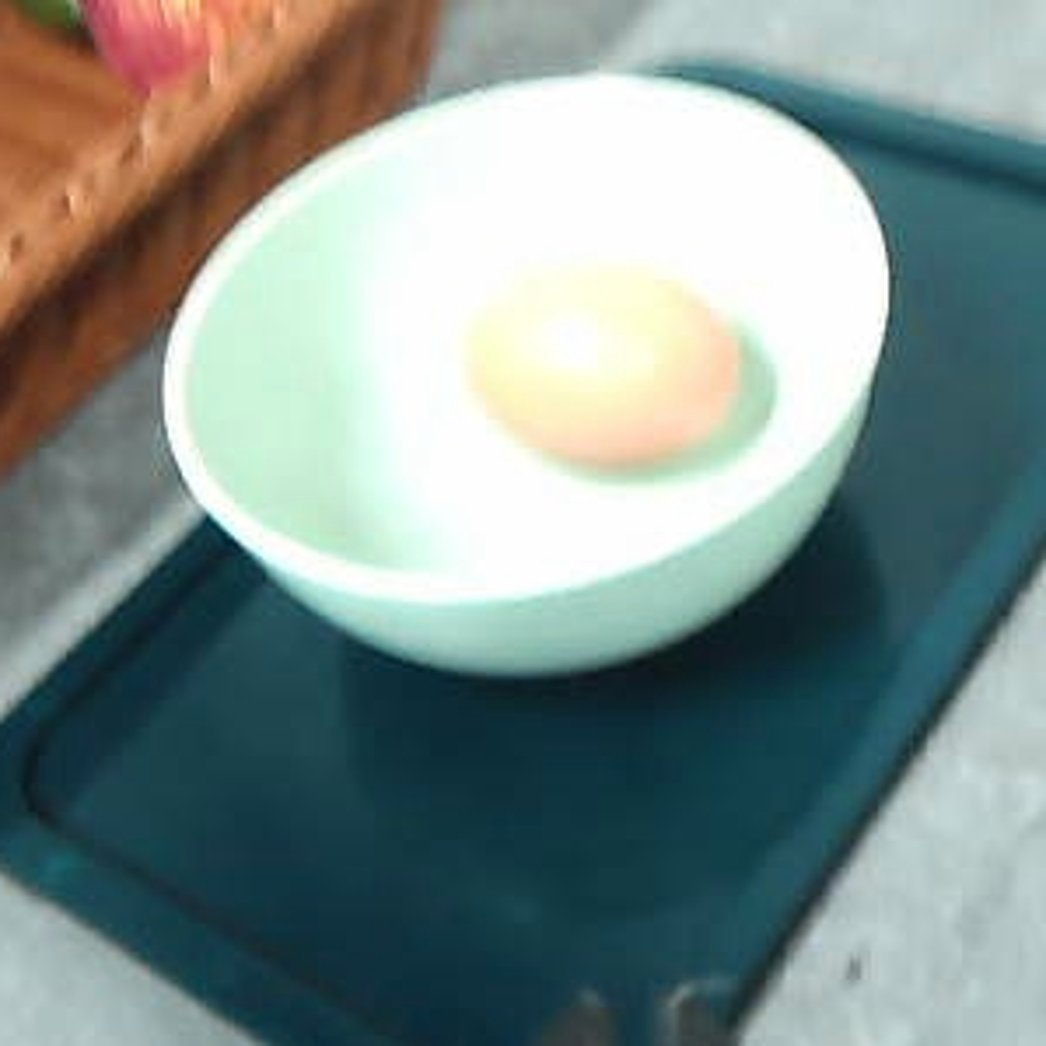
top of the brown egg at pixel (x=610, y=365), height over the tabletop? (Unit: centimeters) 4.2 centimeters
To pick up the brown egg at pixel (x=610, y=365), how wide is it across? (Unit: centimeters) 5.8 centimeters
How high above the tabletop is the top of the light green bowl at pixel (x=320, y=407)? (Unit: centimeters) 6.2 centimeters
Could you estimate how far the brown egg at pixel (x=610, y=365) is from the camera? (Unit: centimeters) 31.2 centimeters
